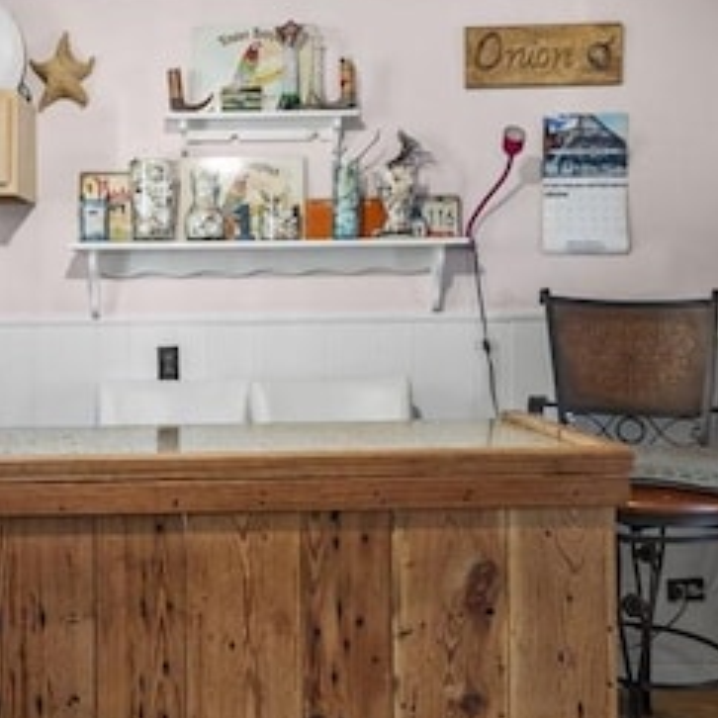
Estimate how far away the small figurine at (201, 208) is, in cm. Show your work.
Endpoints: (204, 166), (204, 241)
Physical size ~ 26.4 cm
Apparent size = 241 - 166 = 75 px
Focal length ~ 1000 px
Distance = focal length * physical size / apparent size = 1000 * 26.4 / 75 = 352.0 cm
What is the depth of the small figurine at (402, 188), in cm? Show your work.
Endpoints: (406, 131), (394, 234)
Physical size ~ 36.2 cm
Apparent size = sqrt((406 - 394)**2 + (234 - 131)**2) = 104 px
Distance = focal length * physical size / apparent size = 1000 * 36.2 / 104 = 348.1 cm
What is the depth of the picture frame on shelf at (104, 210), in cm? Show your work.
Endpoints: (104, 170), (104, 241)
Physical size ~ 25.0 cm
Apparent size = 241 - 170 = 71 px
Distance = focal length * physical size / apparent size = 1000 * 25.0 / 71 = 352.1 cm
